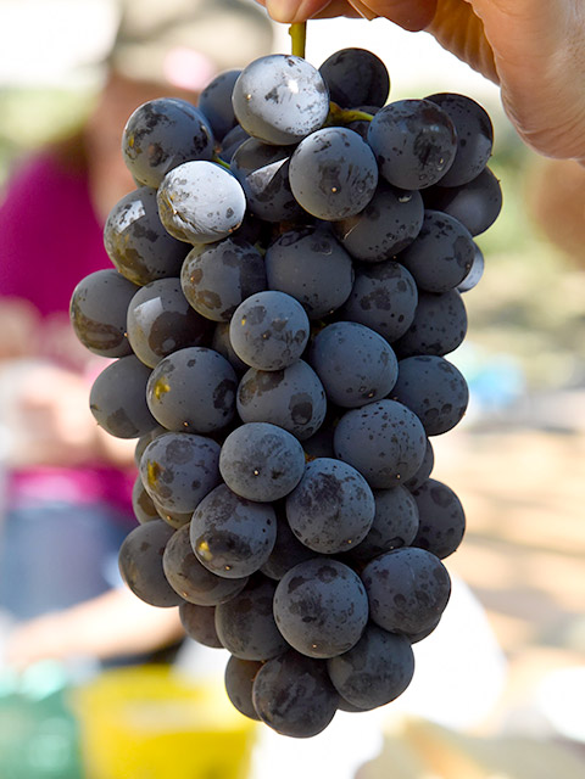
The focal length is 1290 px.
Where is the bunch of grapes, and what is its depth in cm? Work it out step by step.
Location: (295, 370)
Edge pixels: (290, 735), (300, 59)
Size in the image = √((300 - 290)² + (735 - 59)²) = 676 px
Actual size ≈ 12.9 cm
Distance from the camera = focal length × actual size / size in the image = 1290 × 12.9 / 676 = 24.6 cm
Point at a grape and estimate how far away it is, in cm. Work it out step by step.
Location: (321, 607)
Edge pixels: (311, 560), (330, 656)
Size in the image = √((330 - 311)² + (656 - 560)²) = 98 px
Actual size ≈ 1.8 cm
Distance from the camera = focal length × actual size / size in the image = 1290 × 1.8 / 98 = 23.7 cm
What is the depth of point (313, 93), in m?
0.240
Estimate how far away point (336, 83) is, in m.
0.266
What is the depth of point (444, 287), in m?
0.254
